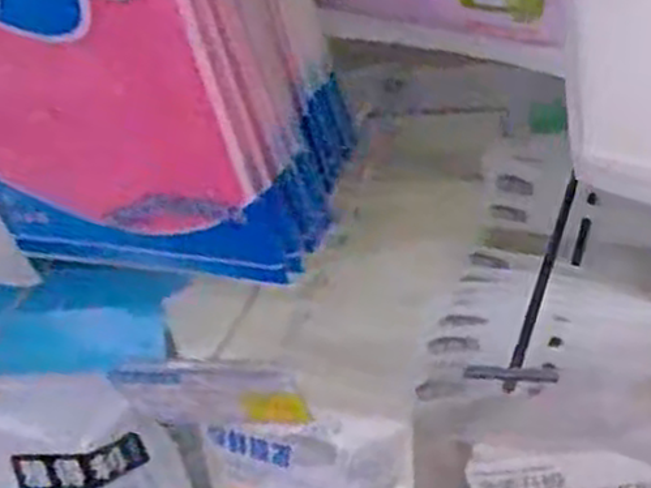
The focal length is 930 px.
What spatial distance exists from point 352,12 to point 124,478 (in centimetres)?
34.0

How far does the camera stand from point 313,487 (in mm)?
571

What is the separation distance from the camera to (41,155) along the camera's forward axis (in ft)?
1.638

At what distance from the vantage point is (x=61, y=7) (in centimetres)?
44.0

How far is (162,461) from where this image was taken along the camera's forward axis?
2.110ft

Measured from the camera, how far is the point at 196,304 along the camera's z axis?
609mm

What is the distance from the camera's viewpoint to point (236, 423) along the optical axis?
56.8 cm

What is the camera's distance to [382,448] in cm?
53.4

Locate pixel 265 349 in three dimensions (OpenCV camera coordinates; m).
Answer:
(-0.033, 0.067, 0.606)

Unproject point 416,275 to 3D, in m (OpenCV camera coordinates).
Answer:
(0.060, 0.021, 0.596)

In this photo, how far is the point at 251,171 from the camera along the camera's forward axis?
1.435 ft

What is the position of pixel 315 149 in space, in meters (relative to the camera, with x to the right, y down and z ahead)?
(-0.002, -0.048, 0.494)

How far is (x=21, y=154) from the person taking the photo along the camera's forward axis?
49.7 centimetres
